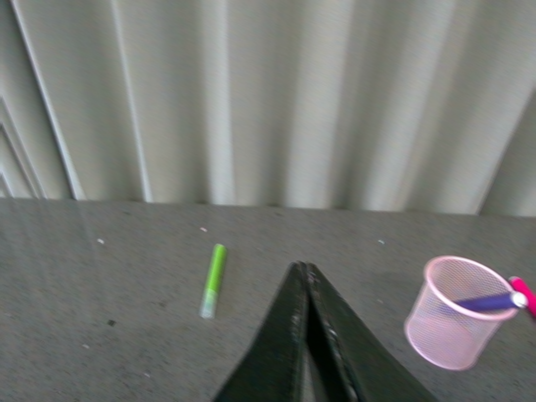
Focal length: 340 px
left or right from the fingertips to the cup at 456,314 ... Right
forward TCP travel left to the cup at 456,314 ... 15.2 cm
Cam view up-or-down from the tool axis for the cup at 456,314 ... Down
